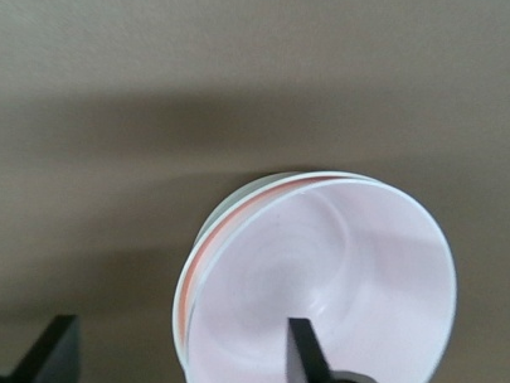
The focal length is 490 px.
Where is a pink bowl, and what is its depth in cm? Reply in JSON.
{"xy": [335, 286], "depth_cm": 24.2}
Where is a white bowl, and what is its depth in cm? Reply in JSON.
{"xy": [233, 207], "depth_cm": 20.2}
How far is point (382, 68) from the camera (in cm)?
23.3
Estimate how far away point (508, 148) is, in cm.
25.4
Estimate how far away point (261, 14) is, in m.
0.220
